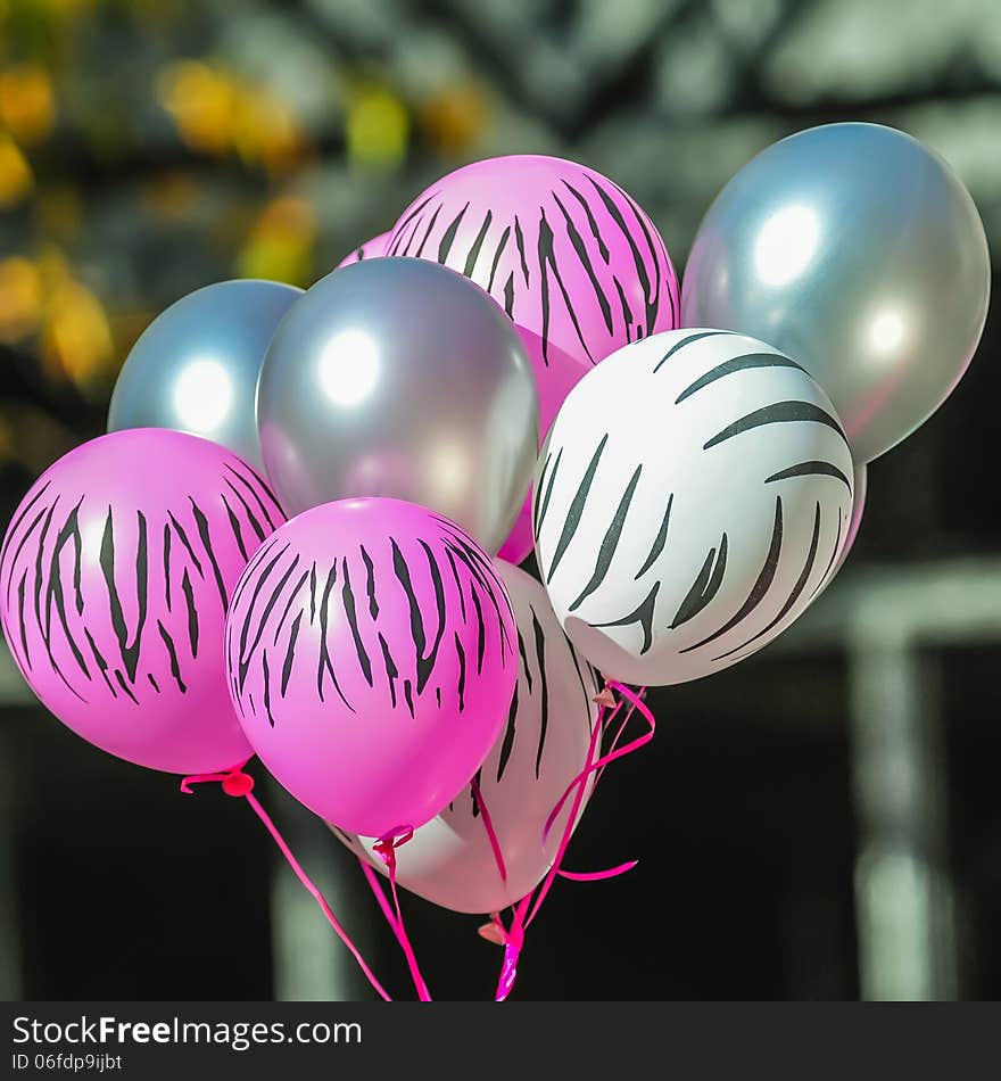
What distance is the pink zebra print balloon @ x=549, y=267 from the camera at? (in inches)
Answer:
About 71.5 in
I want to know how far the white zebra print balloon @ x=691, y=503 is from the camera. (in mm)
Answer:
About 1635 mm
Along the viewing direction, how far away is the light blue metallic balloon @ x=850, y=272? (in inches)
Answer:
About 69.0 in
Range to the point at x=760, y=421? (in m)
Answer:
About 1.644 m
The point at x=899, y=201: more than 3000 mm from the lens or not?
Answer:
No
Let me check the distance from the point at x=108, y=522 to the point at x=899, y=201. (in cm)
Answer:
About 72.2 cm
